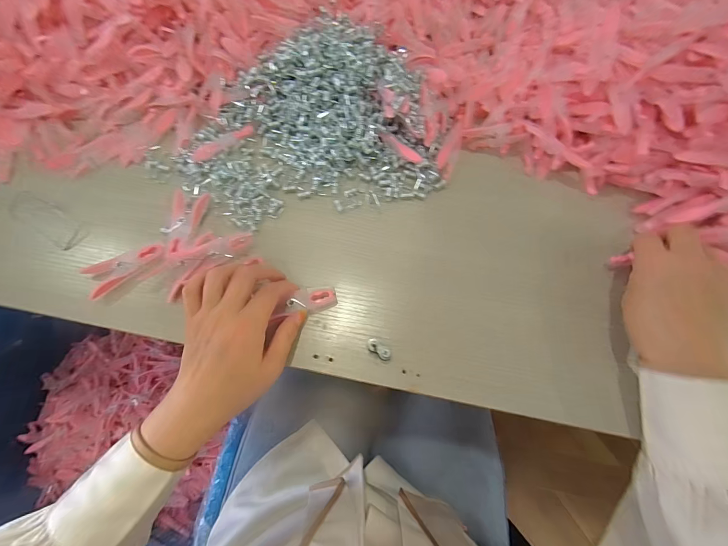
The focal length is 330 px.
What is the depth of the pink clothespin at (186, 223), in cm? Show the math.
Edge pixels: (181, 191), (181, 248)
Actual size ≈ 6.0 cm
Apparent size = 248 - 191 = 57 px
Depth = focal length × actual size / apparent size = 330 × 6.0 / 57 = 34.7 cm
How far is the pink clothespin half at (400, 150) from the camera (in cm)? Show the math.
Edge pixels: (381, 134), (421, 162)
Actual size ≈ 5.6 cm
Apparent size = √((421 - 381)² + (162 - 134)²) = 49 px
Depth = focal length × actual size / apparent size = 330 × 5.6 / 49 = 37.7 cm
